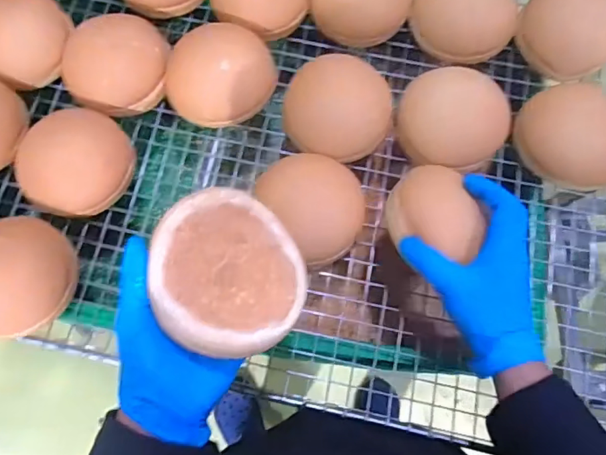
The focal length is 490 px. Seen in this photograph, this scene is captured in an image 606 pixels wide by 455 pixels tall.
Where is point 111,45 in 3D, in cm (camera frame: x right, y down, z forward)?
(-20.6, -19.6, 52.2)

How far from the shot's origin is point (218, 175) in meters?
0.533

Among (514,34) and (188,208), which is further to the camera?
(514,34)

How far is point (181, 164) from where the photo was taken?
1.758 ft

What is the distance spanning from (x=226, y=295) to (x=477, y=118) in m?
0.317

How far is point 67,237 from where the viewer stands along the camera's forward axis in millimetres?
497

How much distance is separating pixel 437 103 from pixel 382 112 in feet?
0.181

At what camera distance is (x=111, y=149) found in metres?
0.506

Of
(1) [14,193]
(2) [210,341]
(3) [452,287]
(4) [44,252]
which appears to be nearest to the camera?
(2) [210,341]

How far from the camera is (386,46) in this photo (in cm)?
57.4

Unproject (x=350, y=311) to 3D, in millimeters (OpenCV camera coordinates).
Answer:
(53, 95, 557)

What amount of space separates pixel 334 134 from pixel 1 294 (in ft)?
1.190

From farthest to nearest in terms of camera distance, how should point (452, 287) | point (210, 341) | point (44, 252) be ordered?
point (44, 252) → point (452, 287) → point (210, 341)

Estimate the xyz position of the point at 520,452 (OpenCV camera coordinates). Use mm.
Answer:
(173, 180, 395)

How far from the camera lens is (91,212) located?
19.53 inches

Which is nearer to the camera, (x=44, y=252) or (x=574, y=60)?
(x=44, y=252)

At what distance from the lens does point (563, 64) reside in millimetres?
531

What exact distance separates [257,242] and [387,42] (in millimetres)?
338

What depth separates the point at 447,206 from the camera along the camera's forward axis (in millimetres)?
436

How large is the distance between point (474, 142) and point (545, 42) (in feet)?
0.502

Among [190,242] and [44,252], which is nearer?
[190,242]

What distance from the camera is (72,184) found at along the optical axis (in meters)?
0.489

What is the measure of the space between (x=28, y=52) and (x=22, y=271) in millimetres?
265
